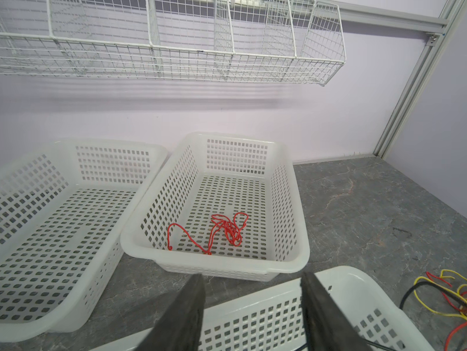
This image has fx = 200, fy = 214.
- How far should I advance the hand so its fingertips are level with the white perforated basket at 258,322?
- 7.0 centimeters
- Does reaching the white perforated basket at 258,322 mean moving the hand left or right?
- right
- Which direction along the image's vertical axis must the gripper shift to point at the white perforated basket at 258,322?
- down
